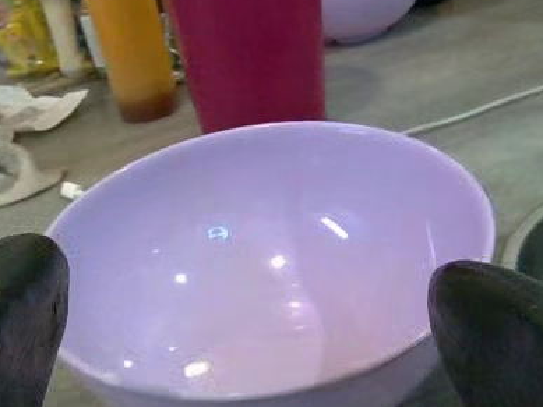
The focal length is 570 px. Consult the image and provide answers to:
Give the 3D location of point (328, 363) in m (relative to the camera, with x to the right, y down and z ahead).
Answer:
(0.019, 0.054, 0.189)

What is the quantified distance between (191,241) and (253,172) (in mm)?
38

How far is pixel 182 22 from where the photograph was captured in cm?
31.3

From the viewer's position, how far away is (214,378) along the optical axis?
0.187 metres

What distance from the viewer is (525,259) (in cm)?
19.0

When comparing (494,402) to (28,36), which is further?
(28,36)

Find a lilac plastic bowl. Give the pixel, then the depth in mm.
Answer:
(277, 279), 218 mm

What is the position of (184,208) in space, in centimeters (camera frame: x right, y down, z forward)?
(-3.4, 0.2, 22.4)

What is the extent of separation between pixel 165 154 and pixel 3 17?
40.8cm

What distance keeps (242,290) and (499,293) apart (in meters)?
0.140

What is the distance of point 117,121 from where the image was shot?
1.434 feet

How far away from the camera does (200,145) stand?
0.228 metres

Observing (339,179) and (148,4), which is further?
(148,4)

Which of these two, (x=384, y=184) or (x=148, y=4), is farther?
(x=148, y=4)

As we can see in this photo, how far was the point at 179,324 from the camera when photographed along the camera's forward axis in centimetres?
20.1

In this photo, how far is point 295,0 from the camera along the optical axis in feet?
0.990

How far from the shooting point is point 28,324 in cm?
7.6

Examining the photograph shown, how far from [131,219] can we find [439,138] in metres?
0.195
